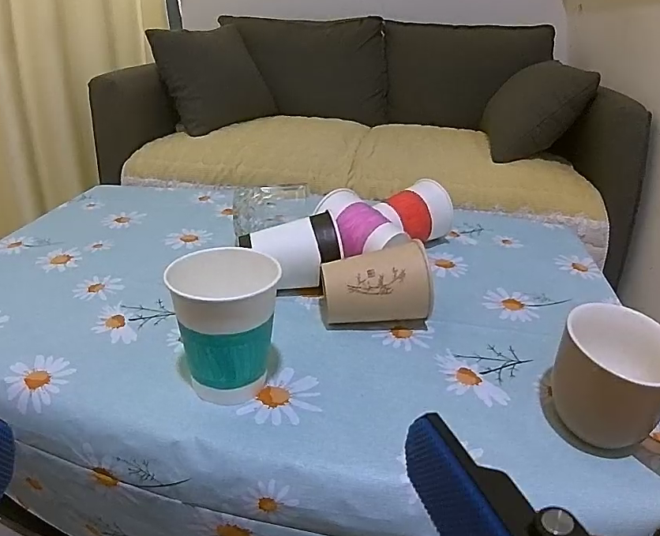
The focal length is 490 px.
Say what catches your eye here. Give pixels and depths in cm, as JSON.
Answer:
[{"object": "pink cup", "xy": [361, 225], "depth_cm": 48.9}, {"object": "red cup", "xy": [420, 209], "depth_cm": 54.8}]

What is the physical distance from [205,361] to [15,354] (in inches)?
7.59

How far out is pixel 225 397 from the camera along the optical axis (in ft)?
1.052

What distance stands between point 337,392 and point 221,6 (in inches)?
65.90

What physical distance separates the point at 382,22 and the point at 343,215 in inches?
45.80

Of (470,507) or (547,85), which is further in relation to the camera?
(547,85)

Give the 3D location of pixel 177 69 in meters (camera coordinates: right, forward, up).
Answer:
(-0.387, 1.186, 0.542)

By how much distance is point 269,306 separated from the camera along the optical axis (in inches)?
11.91

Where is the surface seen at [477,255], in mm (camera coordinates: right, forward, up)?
(179, 568, 16)

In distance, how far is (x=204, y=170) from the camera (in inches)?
42.89

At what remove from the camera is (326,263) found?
1.367 feet

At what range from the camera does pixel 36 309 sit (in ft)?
1.376

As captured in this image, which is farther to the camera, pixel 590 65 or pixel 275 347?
pixel 590 65

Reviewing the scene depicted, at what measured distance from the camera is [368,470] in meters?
0.278

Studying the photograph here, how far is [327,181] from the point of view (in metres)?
1.039

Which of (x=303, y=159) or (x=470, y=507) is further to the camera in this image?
(x=303, y=159)

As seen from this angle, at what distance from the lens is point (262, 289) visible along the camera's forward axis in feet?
0.945

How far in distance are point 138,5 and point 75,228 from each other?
4.416 feet
